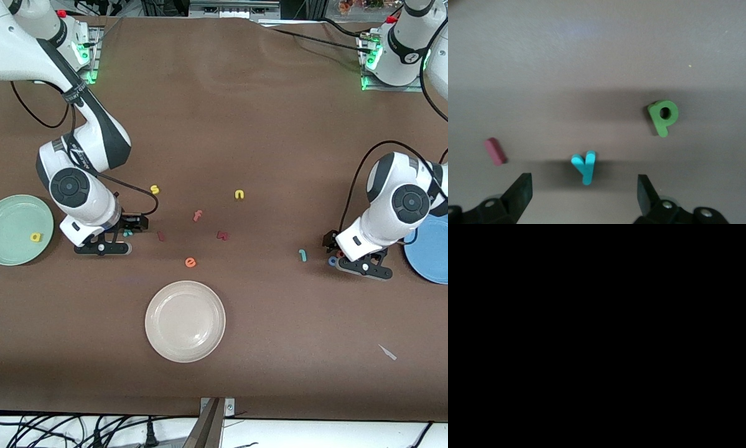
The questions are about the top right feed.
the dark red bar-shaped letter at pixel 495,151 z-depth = 18 centimetres.
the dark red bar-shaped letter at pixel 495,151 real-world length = 3 centimetres.
